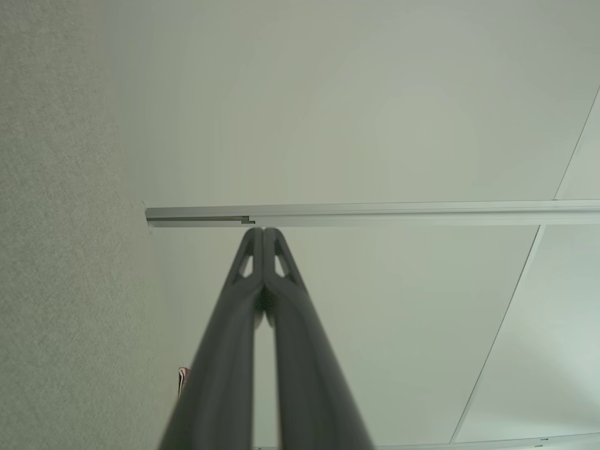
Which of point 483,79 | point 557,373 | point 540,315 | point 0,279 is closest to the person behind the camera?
point 0,279

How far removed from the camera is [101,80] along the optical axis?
0.863 ft

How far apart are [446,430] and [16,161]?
147.6cm

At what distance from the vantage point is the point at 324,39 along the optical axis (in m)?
0.561

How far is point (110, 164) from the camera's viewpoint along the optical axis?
281 mm

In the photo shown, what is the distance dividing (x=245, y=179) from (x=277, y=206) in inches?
3.84

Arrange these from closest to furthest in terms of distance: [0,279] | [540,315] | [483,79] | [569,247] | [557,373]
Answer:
1. [0,279]
2. [483,79]
3. [569,247]
4. [540,315]
5. [557,373]

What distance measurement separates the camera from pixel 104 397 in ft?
0.857

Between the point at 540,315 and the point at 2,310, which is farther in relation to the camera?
the point at 540,315

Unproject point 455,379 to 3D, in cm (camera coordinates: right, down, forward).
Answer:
(50.8, 50.2, 104.1)

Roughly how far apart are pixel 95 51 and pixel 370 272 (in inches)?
28.87

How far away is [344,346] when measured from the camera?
3.061 feet

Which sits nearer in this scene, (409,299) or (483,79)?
(483,79)

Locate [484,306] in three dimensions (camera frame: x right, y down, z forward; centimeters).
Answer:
(51.9, 22.9, 90.2)

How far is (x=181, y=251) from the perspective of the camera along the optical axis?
744mm

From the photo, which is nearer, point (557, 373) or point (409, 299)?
point (409, 299)

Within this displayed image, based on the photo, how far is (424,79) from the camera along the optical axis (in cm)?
61.3

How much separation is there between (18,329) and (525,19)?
33.84 inches

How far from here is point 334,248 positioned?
0.777 metres

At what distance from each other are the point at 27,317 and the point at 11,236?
0.053 m

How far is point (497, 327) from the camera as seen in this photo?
94.4 cm

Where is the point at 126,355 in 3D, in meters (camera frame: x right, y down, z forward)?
(-0.185, 0.141, 0.313)

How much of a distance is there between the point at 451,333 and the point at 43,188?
1.034 metres
